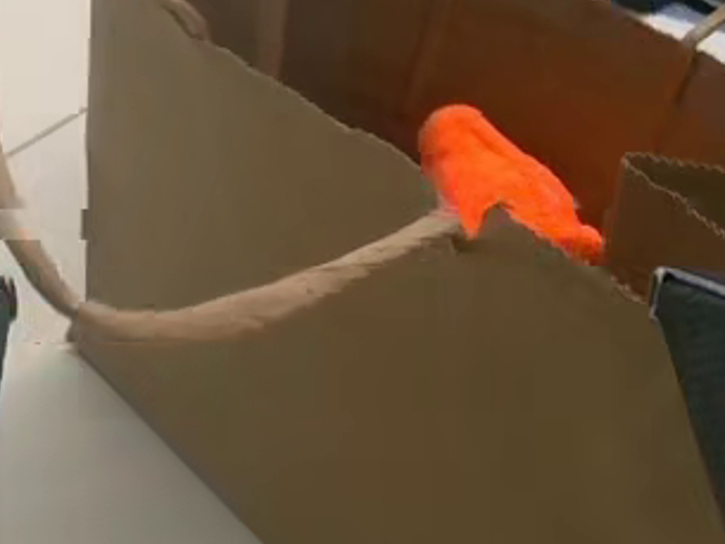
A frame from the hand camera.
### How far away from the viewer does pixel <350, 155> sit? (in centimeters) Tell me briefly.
That's 19.0 cm.

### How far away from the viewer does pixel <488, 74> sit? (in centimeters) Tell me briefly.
That's 31.6 cm.

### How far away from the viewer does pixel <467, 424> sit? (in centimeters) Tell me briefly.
That's 19.7 cm.

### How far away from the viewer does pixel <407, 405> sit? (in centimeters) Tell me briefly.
That's 20.8 cm.

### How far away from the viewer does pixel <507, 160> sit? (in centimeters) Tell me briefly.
That's 27.3 cm.

